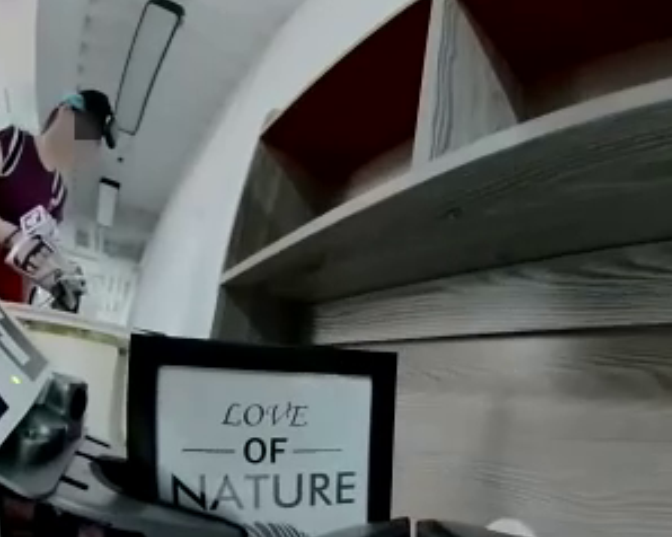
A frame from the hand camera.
[INFO] foreground pick, the surface at x=501, y=341 vs the surface at x=276, y=84: The surface at x=501, y=341.
[INFO] the surface at x=524, y=371 observed depth: 215mm.
[INFO] which nearer the surface at x=373, y=80 vs the surface at x=467, y=405: The surface at x=467, y=405.
[INFO] depth of the surface at x=131, y=260: 4656mm.
[INFO] camera depth of the surface at x=255, y=508: 155mm.
